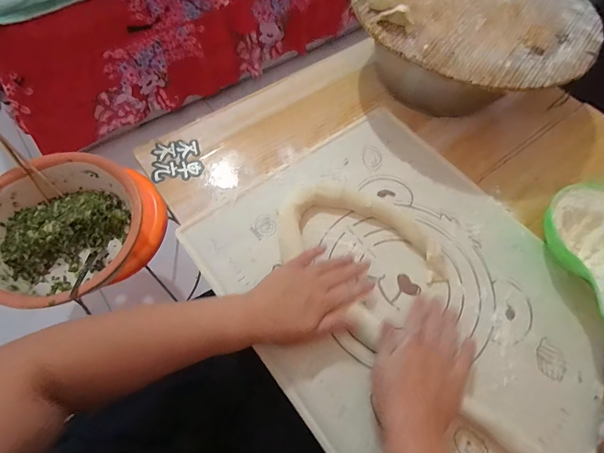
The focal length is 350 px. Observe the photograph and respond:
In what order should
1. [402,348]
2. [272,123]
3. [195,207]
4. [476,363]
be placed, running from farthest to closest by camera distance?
[272,123] → [195,207] → [476,363] → [402,348]

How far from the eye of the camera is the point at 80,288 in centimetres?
53.8

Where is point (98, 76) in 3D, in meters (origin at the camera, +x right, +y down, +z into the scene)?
(-0.554, -0.407, 0.922)

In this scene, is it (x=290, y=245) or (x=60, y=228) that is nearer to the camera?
(x=290, y=245)

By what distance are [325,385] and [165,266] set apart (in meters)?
0.69

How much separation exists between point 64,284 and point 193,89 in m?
0.79

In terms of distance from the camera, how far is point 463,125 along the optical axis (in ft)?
1.99

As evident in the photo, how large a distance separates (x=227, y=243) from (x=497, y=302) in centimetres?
35.8

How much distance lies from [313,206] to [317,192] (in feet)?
0.07

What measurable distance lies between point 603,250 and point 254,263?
0.47 meters

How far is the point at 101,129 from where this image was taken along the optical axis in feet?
3.48

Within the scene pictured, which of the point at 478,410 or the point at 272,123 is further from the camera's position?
the point at 272,123

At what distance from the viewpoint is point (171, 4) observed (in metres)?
0.94

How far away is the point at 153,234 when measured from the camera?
71.6 centimetres

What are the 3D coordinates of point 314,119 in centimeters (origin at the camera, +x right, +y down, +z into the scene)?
(2.0, -17.6, 58.4)

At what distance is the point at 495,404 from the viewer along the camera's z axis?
1.341 ft

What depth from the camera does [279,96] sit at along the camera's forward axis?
23.57 inches

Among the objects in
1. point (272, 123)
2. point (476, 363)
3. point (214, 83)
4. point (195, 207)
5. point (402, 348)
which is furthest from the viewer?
point (214, 83)

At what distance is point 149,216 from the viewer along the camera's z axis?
0.73 m

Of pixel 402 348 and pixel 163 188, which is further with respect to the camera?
pixel 163 188

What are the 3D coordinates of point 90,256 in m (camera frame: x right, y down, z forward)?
(-0.400, 0.057, 0.642)

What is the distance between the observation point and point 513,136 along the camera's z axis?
60.3 cm

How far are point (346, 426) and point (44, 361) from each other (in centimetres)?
29.8
